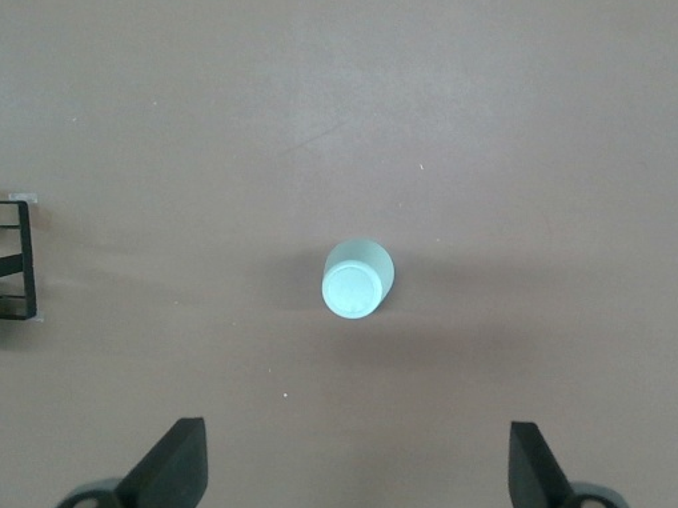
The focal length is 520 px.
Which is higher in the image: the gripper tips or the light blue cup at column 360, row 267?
the light blue cup at column 360, row 267
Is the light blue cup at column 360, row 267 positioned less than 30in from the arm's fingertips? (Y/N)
Y
